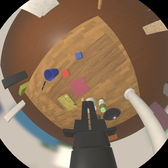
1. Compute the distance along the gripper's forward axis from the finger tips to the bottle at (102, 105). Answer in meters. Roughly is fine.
0.15 m
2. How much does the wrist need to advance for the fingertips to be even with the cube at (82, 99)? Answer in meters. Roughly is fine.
0.22 m
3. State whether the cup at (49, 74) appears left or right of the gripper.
left
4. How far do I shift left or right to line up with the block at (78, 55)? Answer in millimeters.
39 mm left
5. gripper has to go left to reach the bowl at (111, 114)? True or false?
false
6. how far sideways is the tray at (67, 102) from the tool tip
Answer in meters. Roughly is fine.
0.14 m left
